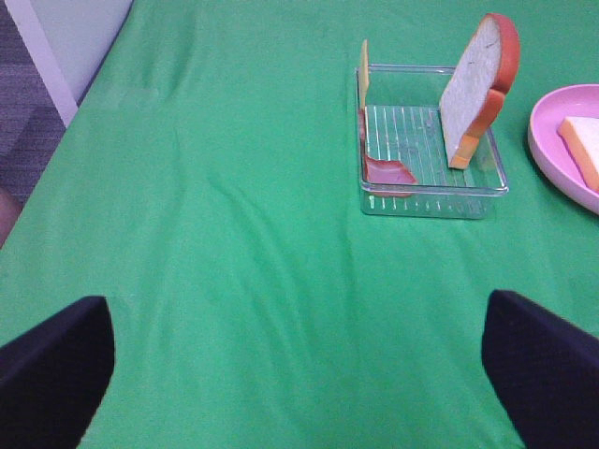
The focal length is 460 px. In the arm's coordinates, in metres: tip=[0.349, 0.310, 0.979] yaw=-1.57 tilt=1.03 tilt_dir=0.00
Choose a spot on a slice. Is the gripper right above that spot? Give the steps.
Slice: at (473, 97)
Spot straight below the gripper: below the picture
Error right in the picture ≈ 0.179 m
Error up in the picture ≈ 0.316 m
Picture right, in the arm's axes = (cos(yaw), sin(yaw)) = (cos(-1.57), sin(-1.57)) = (0.001, -1.000)
Picture up, in the arm's axes = (-sin(yaw), cos(yaw)) = (1.000, 0.001)
Move = error right × picture right + error up × picture up = 0.179 × (0.001, -1.000) + 0.316 × (1.000, 0.001) = (0.316, -0.179) m
Goal = tip + move = (0.349, 0.310) + (0.316, -0.179) = (0.665, 0.131) m
Length of the move = √(0.316² + (-0.179)²) = 0.363 m
Lined up (within 0.02 m)? 0.363 ≥ 0.02, so no
